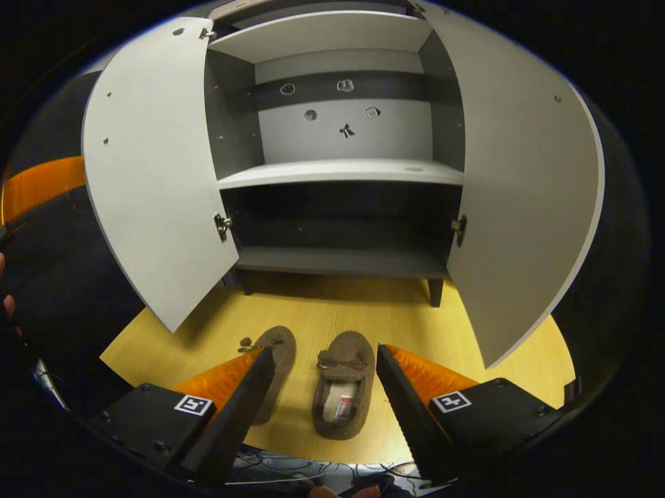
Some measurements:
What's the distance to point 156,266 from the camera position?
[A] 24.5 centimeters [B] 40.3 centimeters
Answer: [A]
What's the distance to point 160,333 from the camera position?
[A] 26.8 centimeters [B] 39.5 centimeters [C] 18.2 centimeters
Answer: [B]
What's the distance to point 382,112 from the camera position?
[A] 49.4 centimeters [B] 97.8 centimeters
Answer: [A]
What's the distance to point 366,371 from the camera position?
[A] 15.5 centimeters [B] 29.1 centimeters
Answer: [B]
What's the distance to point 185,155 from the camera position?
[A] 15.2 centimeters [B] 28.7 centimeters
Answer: [B]
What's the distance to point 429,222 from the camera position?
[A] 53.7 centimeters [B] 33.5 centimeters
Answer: [A]
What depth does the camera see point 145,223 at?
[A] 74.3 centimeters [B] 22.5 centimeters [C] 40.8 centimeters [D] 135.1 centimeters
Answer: [B]
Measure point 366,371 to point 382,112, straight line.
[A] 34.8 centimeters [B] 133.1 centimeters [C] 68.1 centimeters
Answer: [C]
